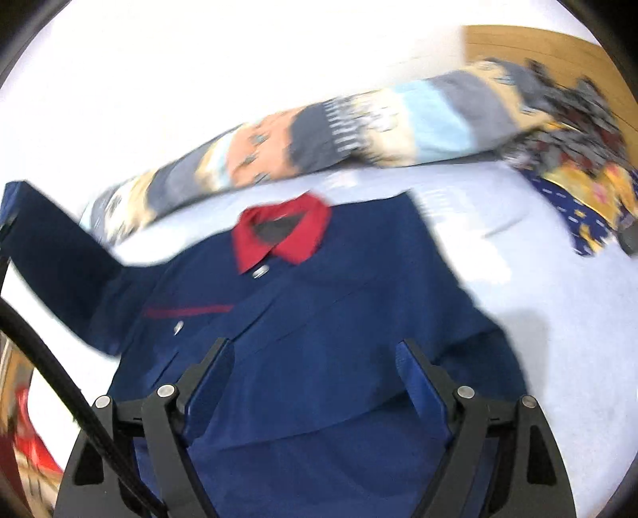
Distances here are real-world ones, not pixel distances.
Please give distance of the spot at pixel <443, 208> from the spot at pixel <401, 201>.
7.7cm
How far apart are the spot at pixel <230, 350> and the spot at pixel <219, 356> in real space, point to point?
1.2cm
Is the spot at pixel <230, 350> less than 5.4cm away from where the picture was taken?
No
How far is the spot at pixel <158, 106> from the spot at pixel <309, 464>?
134.2cm
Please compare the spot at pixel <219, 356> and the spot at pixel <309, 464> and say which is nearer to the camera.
The spot at pixel <219, 356>
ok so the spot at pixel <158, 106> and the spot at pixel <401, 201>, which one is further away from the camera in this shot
The spot at pixel <158, 106>
